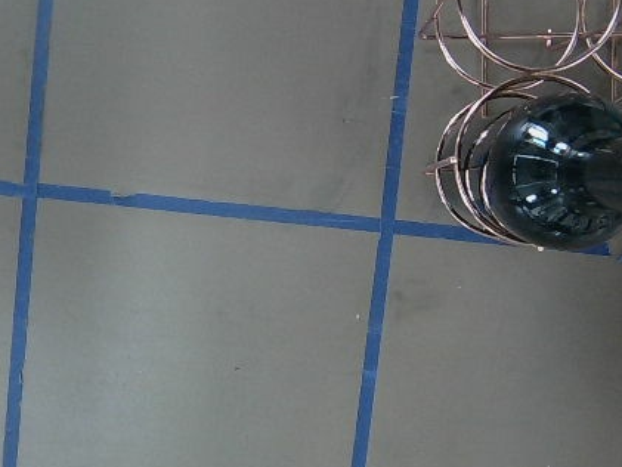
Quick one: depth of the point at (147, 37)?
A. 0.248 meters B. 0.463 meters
B
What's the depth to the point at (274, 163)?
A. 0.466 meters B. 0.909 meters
A
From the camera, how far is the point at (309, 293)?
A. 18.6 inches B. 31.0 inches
A
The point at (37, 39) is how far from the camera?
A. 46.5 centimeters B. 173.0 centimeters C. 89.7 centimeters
A
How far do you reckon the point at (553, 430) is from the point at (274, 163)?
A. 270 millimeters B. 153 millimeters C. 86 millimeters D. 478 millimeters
A
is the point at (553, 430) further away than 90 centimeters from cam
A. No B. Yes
A
